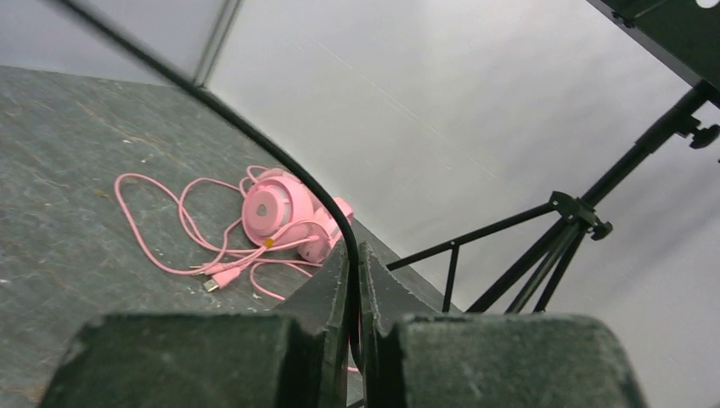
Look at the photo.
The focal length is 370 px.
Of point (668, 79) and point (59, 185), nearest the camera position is point (59, 185).
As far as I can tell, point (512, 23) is 24.6 inches from the camera.
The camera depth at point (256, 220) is 19.3 inches.
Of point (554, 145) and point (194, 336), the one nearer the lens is point (194, 336).
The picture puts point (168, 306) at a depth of 14.5 inches.
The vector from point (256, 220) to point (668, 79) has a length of 25.4 inches.
